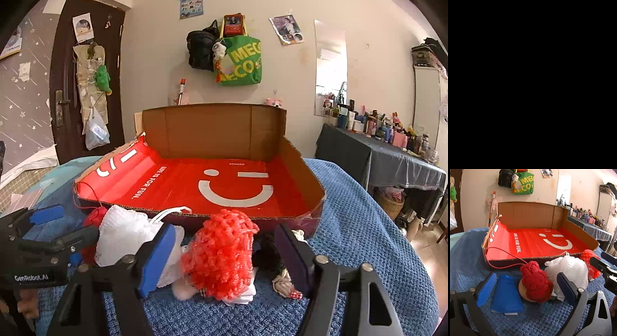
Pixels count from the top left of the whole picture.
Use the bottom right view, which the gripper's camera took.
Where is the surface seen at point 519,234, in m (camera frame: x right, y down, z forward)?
(-0.058, -0.077, 0.328)

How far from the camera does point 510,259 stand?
14.7cm

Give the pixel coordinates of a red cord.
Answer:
[503,267]

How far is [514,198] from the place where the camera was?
100.5 centimetres

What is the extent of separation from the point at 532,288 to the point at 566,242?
0.905 ft

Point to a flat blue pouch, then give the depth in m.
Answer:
(506, 292), 0.120 m

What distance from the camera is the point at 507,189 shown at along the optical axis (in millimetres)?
887

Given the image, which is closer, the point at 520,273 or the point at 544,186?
the point at 520,273

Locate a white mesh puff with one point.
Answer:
[568,269]

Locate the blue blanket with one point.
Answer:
[456,271]

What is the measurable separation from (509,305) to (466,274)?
0.124 meters

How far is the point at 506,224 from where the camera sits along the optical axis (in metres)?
0.347

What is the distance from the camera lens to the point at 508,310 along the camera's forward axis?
9.5cm

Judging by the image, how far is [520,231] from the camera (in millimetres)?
356

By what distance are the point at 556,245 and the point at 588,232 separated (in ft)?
2.962

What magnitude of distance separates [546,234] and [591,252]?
232mm

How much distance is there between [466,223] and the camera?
3.304 ft

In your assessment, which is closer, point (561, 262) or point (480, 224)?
point (561, 262)

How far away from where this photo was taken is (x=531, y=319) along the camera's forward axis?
0.317 ft

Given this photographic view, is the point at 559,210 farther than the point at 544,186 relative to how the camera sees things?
No

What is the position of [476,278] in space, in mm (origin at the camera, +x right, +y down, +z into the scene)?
(-121, 57, 133)

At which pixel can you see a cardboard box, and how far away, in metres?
(552, 257), 0.169 metres

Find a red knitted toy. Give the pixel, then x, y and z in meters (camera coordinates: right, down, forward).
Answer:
[535,281], at (0.004, 0.044, 0.112)
